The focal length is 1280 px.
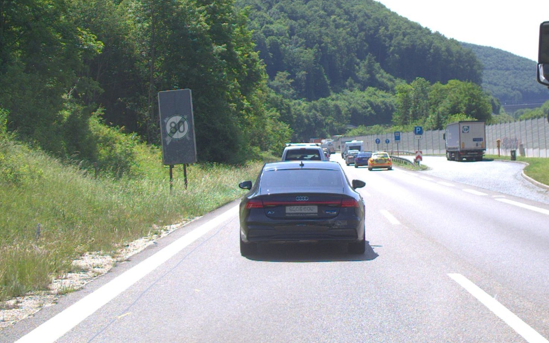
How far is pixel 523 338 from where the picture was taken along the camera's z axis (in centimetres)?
1070

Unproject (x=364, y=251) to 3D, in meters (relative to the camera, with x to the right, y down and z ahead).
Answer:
(1.32, 1.16, 18.64)

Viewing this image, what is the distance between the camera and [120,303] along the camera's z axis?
13.2 metres

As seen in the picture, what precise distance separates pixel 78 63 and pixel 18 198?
783 inches

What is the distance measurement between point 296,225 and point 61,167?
17.7 meters

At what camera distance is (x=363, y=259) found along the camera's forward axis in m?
18.6

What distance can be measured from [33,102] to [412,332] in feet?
104

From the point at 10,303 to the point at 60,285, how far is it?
130cm

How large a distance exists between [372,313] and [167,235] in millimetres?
13079

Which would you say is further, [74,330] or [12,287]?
[12,287]

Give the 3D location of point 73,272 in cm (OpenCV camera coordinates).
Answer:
(-258, 130, 1640)

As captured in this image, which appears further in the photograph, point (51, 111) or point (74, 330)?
point (51, 111)

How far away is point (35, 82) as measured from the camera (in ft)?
139

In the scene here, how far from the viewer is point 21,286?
14517 millimetres

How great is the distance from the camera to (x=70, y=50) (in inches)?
1773

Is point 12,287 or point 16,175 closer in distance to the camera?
point 12,287

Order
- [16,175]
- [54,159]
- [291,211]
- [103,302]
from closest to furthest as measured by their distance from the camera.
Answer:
[103,302], [291,211], [16,175], [54,159]

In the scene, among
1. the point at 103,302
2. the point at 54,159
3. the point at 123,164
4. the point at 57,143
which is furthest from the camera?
the point at 123,164

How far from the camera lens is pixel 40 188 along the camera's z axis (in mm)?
31121

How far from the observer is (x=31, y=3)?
44.9 metres

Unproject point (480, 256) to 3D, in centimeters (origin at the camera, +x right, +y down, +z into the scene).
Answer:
(309, 127, 1914)

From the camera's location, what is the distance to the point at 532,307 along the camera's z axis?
1278cm

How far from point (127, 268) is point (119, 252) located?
360 cm
